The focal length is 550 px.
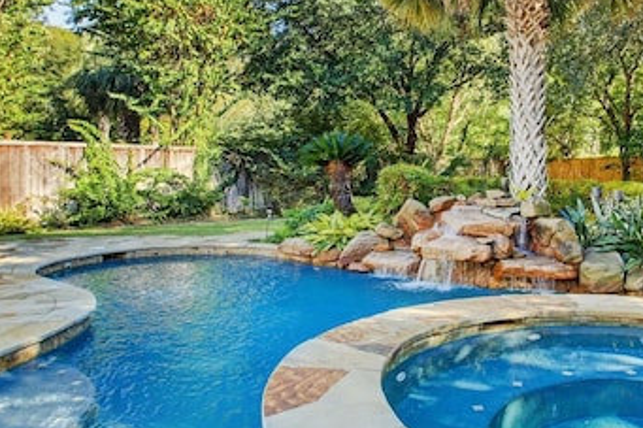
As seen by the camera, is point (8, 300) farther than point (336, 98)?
No

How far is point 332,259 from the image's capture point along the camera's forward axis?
9995 mm

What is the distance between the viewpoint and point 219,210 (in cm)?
1727

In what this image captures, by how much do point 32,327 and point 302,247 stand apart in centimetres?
520

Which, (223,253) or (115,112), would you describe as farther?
(115,112)

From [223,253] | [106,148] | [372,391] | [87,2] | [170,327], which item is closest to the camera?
[372,391]

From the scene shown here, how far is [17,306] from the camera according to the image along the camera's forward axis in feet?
21.8

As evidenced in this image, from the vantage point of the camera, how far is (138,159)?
16.5 m

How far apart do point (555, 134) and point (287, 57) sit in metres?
9.29

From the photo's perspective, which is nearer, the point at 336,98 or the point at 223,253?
the point at 223,253

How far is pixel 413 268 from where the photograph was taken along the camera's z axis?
870cm

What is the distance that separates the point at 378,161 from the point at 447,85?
3353mm

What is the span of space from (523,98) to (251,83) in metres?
11.6

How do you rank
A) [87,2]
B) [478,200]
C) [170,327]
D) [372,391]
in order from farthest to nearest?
[87,2] > [478,200] > [170,327] > [372,391]

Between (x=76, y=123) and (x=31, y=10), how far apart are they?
3688mm

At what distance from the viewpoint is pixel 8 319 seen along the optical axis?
6.09 metres

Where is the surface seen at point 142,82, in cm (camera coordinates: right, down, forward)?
(-564, -429, 1861)

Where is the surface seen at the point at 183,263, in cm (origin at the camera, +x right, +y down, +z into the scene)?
(-245, 89, 1058)

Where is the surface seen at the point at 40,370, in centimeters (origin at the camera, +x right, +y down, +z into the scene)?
(-243, 137, 529)

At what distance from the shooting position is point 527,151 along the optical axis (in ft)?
29.5

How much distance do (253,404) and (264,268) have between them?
555 cm

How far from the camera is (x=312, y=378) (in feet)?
11.9

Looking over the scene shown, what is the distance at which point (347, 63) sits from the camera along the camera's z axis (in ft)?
55.8
